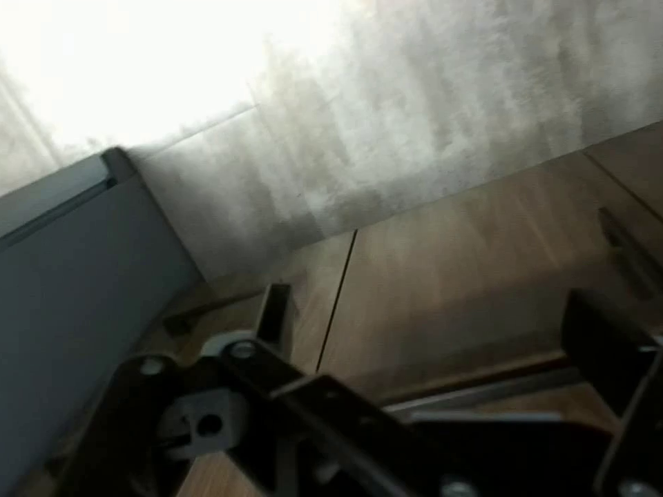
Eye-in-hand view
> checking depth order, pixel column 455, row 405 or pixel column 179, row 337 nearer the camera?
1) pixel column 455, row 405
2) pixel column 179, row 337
1)
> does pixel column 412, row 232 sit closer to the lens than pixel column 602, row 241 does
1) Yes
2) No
2)
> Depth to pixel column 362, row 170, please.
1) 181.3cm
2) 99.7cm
2)
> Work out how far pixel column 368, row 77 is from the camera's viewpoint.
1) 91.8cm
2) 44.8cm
1)
